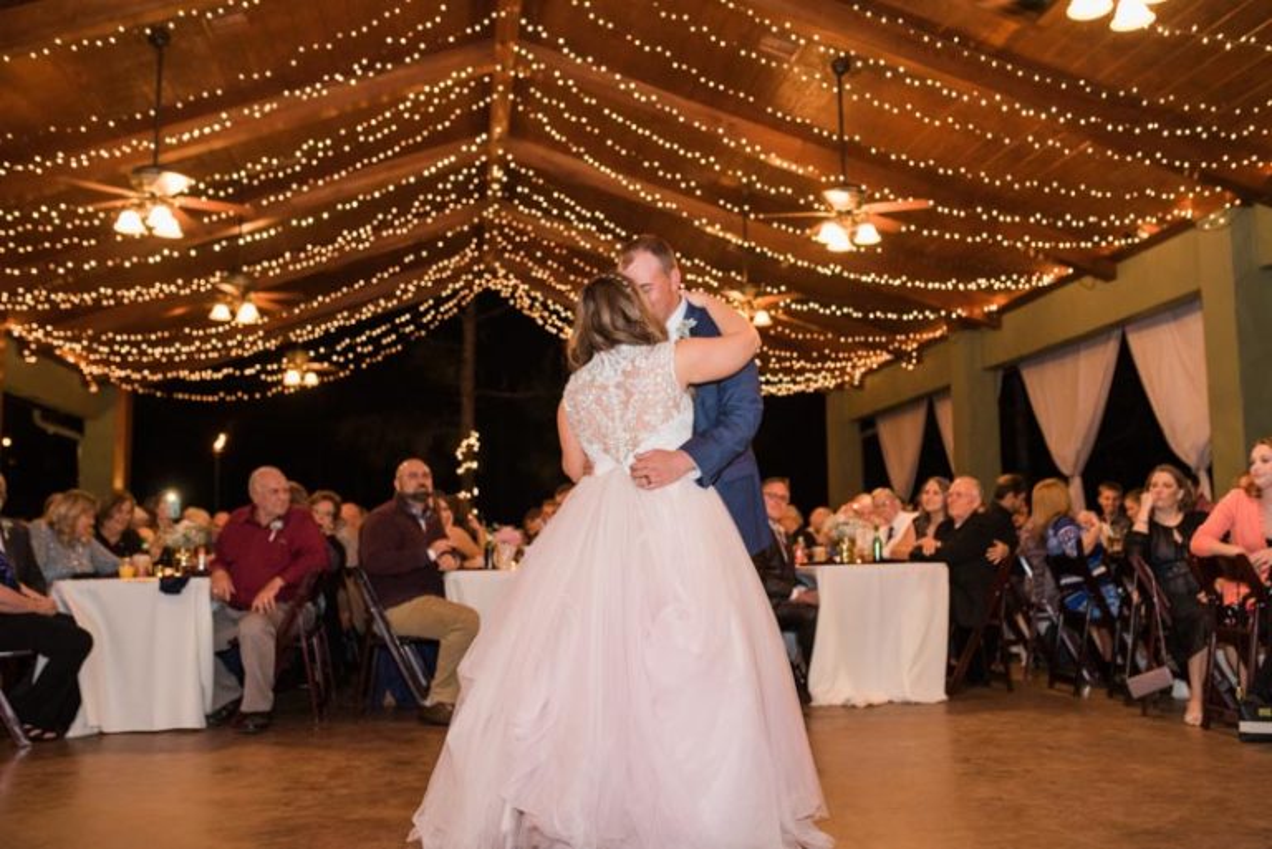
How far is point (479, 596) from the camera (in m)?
6.547
